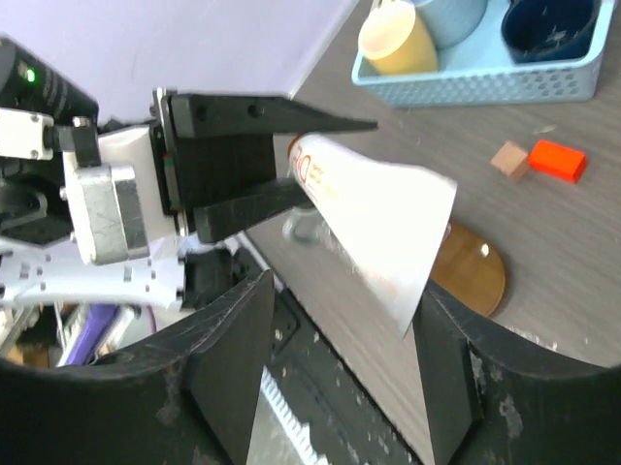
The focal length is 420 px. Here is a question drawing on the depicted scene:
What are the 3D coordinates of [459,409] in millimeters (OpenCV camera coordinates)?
(30, 36, 82)

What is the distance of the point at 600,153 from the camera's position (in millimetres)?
411

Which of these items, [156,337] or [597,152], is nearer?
[156,337]

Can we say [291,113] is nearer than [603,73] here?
Yes

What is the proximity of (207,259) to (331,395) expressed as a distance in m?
0.25

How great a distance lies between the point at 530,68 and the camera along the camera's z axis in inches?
15.73

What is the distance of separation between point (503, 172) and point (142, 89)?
1.925 ft

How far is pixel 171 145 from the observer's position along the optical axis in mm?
221

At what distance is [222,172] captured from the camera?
243 mm

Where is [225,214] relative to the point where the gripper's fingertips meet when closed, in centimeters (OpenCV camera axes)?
(-5.7, -2.7, 8.8)

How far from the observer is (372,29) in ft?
1.76

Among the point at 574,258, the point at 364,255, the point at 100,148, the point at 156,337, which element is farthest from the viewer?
the point at 574,258

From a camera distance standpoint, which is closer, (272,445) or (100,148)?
(100,148)

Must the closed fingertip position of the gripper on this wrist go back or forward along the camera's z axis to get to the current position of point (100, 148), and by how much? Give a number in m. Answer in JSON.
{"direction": "forward", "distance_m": 0.039}

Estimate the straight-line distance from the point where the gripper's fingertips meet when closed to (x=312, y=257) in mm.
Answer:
486

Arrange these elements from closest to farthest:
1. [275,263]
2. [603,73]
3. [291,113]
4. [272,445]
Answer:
1. [291,113]
2. [603,73]
3. [272,445]
4. [275,263]

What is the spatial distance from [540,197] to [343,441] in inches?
14.74

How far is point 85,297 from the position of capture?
0.52 meters

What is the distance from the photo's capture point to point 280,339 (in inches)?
24.46

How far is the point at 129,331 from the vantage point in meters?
0.90

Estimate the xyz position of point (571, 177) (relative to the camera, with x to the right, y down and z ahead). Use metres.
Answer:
(0.270, -0.057, 0.410)

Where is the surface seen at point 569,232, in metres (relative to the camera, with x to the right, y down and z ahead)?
(0.268, 0.001, 0.412)

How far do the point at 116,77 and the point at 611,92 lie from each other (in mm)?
692

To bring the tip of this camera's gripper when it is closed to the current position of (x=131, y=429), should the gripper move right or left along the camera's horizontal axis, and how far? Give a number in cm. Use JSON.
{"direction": "left", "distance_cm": 3.4}

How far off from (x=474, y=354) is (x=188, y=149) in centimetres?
18.9

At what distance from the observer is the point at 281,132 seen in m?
0.25

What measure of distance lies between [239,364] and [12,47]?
0.739 ft
